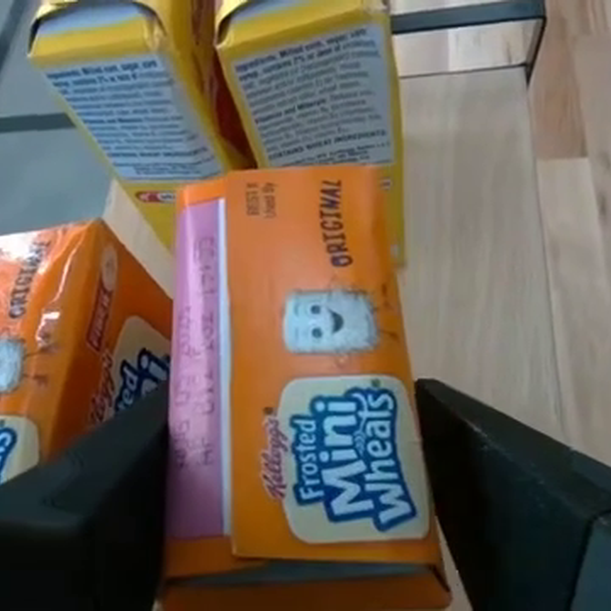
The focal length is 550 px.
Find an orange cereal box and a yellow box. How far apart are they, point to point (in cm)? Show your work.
Orange cereal box: at (29, 348), depth ≈ 9.9 cm
Yellow box: at (306, 51), depth ≈ 12.7 cm
Difference across the image ≈ 8.5 cm
Depth difference = 12.7 − 9.9 = 2.8 cm
Distance = √(difference across the image² + depth difference²) = √(8.5² + 2.8²) = 8.9 cm
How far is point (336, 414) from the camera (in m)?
0.072
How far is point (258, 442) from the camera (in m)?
0.072
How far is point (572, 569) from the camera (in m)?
0.061
